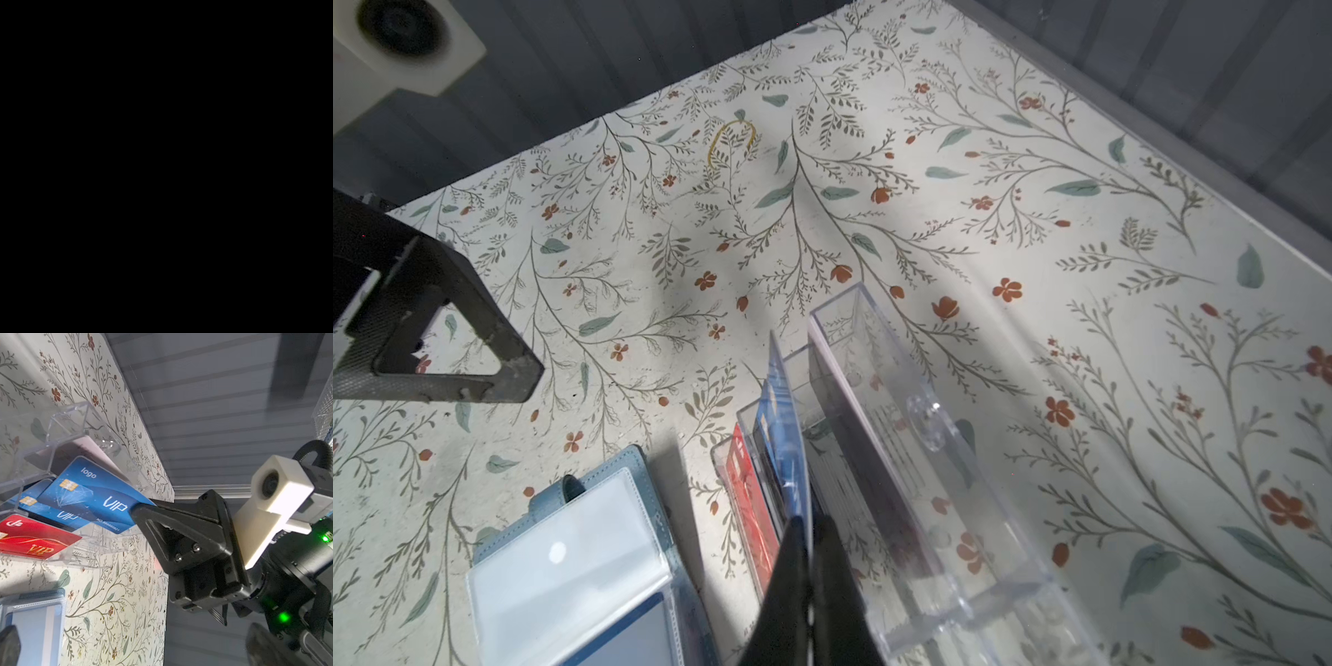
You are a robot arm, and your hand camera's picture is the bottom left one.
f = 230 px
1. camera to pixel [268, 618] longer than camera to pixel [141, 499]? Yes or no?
yes
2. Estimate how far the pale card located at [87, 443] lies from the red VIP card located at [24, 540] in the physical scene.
0.096 m
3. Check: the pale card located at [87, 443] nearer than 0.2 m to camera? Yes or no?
yes
